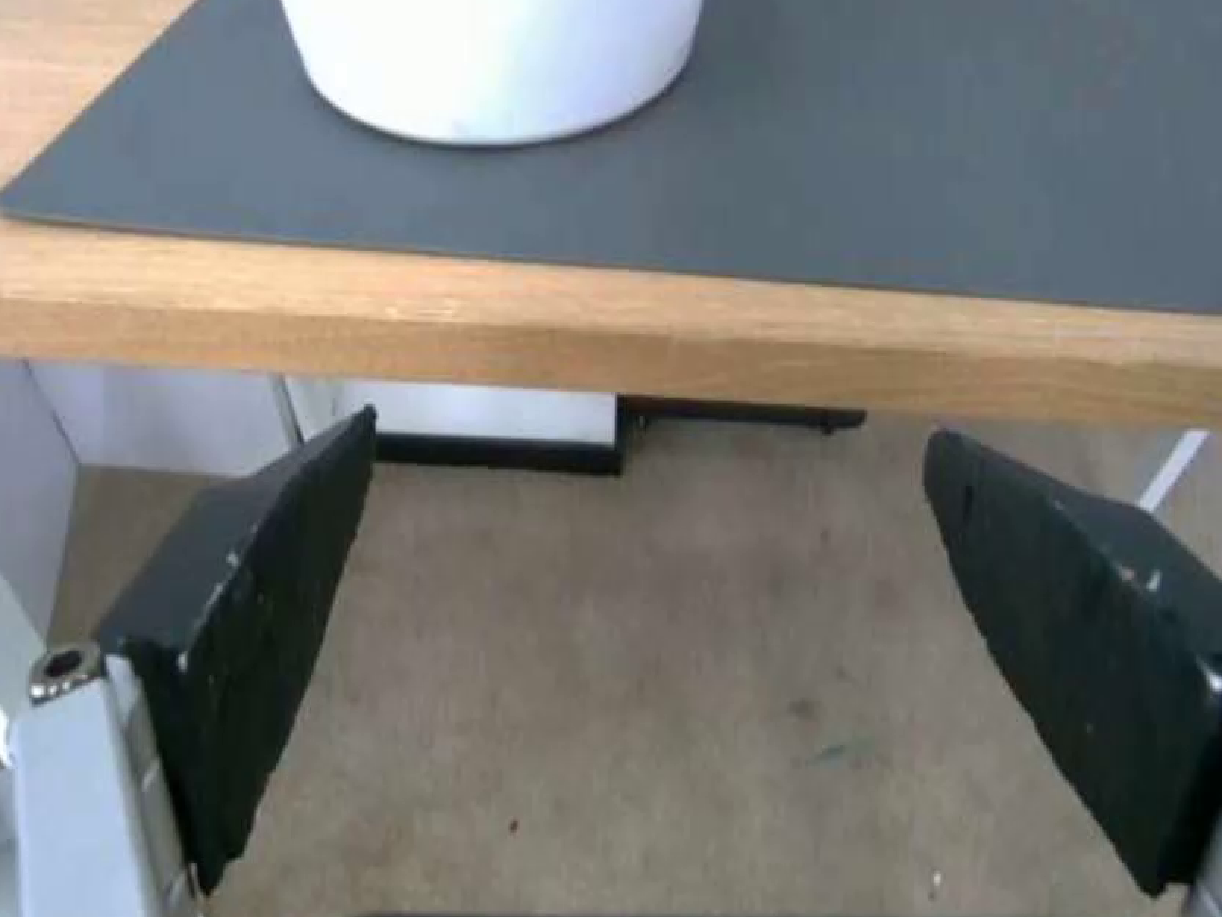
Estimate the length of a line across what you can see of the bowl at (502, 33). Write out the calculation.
True span ≈ 17.7 cm
Endpoints: (291, 33), (693, 33)
Apparent span = 693 - 291 = 402 px
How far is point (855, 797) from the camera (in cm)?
94.2
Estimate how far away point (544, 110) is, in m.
0.306
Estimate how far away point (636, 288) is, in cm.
26.6
